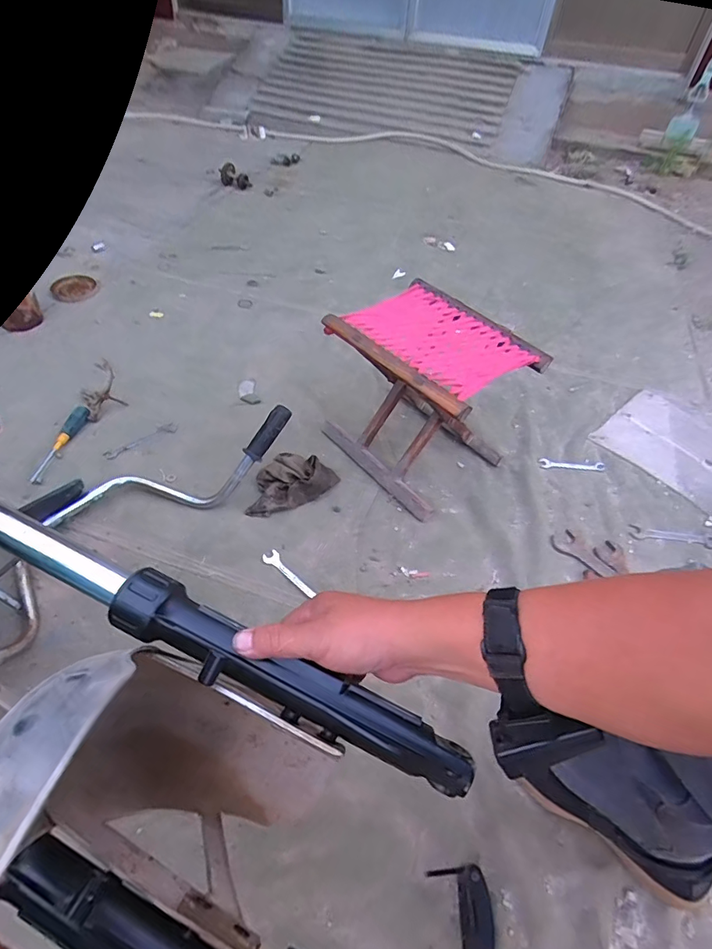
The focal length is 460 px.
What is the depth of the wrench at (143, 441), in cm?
101.0
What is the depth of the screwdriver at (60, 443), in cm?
96.7
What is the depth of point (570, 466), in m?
1.038
